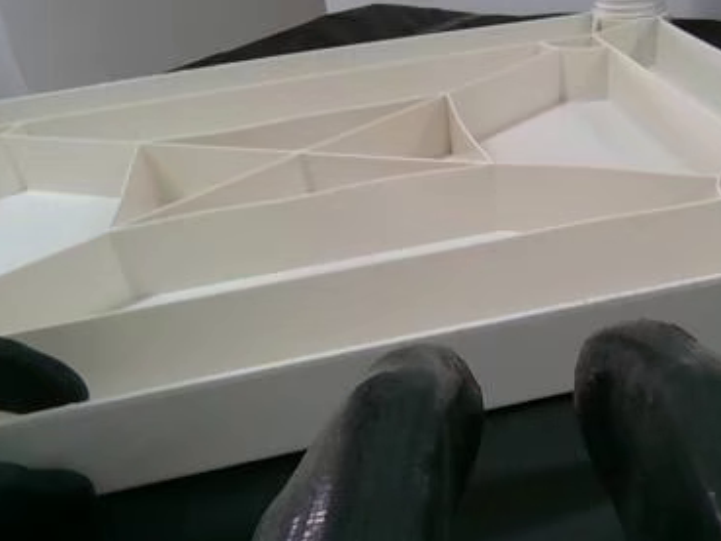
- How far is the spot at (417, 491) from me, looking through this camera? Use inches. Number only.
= 2.6
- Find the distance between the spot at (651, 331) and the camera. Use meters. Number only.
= 0.089
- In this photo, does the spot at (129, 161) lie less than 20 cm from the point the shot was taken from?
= nope
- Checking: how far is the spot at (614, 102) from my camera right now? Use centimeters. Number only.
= 51.7
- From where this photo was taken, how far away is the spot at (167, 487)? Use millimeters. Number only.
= 265
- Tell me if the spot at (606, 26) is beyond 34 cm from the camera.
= yep
